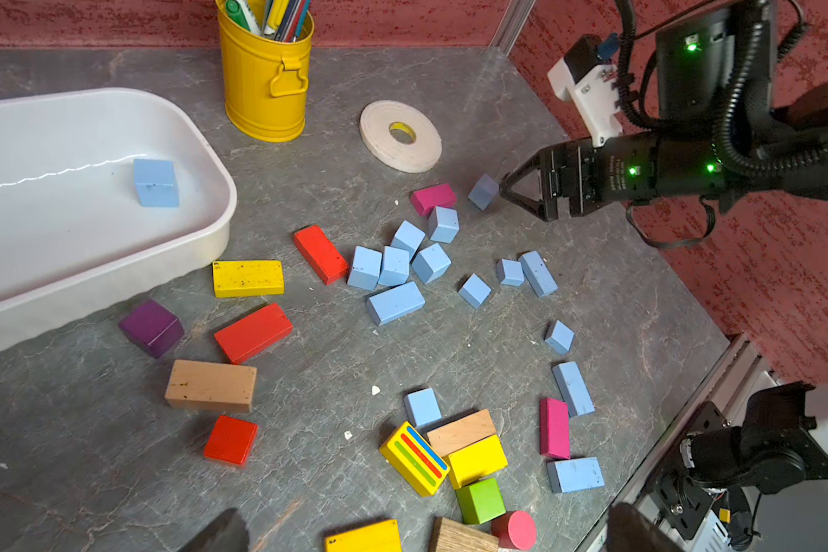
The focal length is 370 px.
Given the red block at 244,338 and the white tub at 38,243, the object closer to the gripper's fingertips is the red block.
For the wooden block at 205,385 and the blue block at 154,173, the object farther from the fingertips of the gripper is the blue block.
